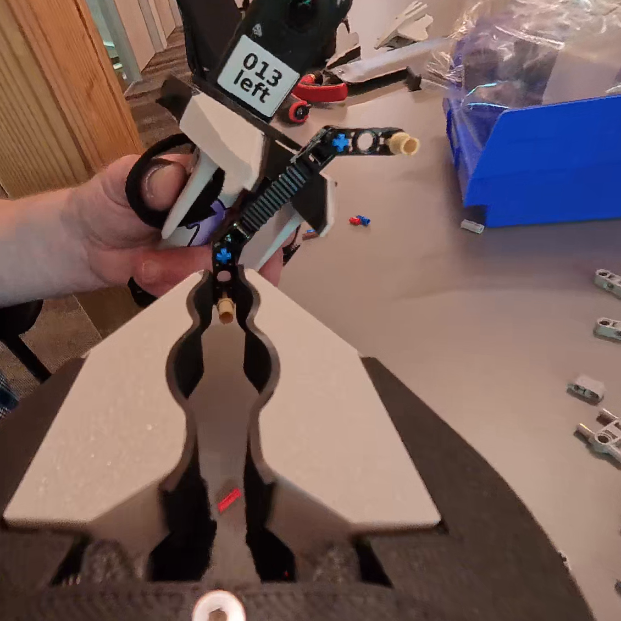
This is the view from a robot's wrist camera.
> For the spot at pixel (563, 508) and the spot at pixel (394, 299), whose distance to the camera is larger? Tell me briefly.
The spot at pixel (394, 299), by depth.
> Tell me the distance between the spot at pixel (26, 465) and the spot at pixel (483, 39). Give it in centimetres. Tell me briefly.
approx 47.1 centimetres
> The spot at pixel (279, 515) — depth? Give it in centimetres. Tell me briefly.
About 7.2 centimetres.
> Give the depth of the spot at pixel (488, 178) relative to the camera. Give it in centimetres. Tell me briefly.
Around 36.4 centimetres.
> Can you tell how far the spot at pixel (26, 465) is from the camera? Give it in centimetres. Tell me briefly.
The camera is 6.3 centimetres from the spot at pixel (26, 465).
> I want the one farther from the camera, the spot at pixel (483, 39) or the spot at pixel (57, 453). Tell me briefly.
The more distant is the spot at pixel (483, 39).
